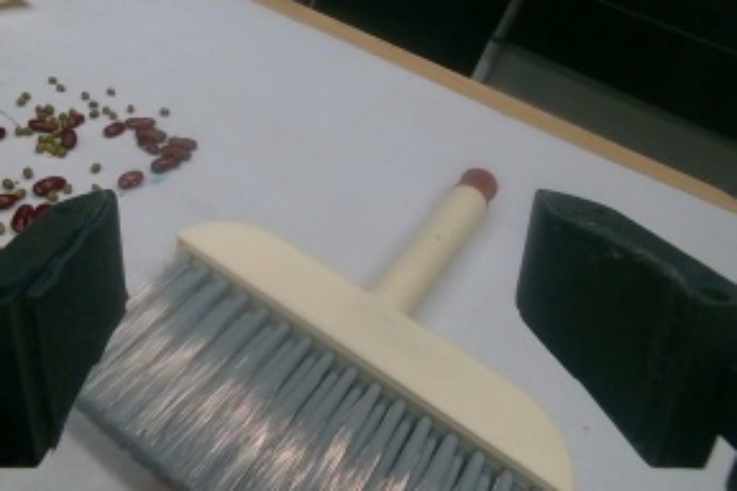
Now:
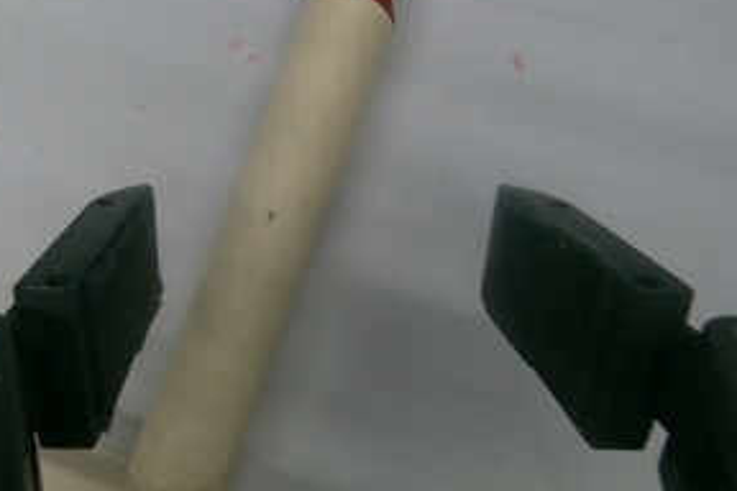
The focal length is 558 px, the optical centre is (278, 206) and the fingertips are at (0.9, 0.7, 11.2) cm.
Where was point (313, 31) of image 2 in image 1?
[455, 195]
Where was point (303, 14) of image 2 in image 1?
[451, 192]
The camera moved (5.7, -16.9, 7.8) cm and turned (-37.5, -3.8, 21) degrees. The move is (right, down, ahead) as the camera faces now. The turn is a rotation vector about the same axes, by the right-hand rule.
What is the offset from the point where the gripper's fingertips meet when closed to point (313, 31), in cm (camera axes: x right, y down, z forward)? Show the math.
In image 1: (455, 195)
Lens distortion: small
Without the rotation = (455, 195) rotated by (37.5, 3.8, -21) degrees = (459, -346)
Disparity in y = -346 − 31 = -377 px
Pixels from centre = -346 − 206 = -552 px
Depth = (focal length × move down − pixels from centre × move ahead) / disparity = (558 × (-16.9) − (-552) × 7.8) / (-377) = (-9430.2 − (-4305.6)) / (-377) = -5124.6 / (-377) = 13.6 cm
Right of the camera = (x − centre x) × depth / focal length = (313 − 278) × 13.6 / 558 = 0.9 cm
Down from the camera = (y − centre y) × depth / focal length = (31 − 206) × 13.6 / 558 = -4.3 cm
From the fingertips = (right, down, depth) − fingertips = (0.9, -4.3, 13.6) − (0.9, 0.7, 11.2) = (0.0, -5.0, 2.4) cm
Would closing now pinch that exact spot? no
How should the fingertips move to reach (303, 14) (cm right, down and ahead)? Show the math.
In image 1: (451, 192)
Lens distortion: small
Without the rotation = (451, 192) rotated by (37.5, 3.8, -21) degrees = (452, -349)
Disparity in y = -349 − 14 = -363 px
Pixels from centre = -349 − 206 = -555 px
Depth = (focal length × move down − pixels from centre × move ahead) / disparity = (558 × (-16.9) − (-555) × 7.8) / (-363) = (-9430.2 − (-4329)) / (-363) = -5101.2 / (-363) = 14.1 cm
Right of the camera = (x − centre x) × depth / focal length = (303 − 278) × 14.1 / 558 = 0.6 cm
Down from the camera = (y − centre y) × depth / focal length = (14 − 206) × 14.1 / 558 = -4.9 cm
From the fingertips = (right, down, depth) − fingertips = (0.6, -4.9, 14.1) − (0.9, 0.7, 11.2) = (-0.3, -5.6, 2.9) cm
Would closing now pinch that exact spot? no
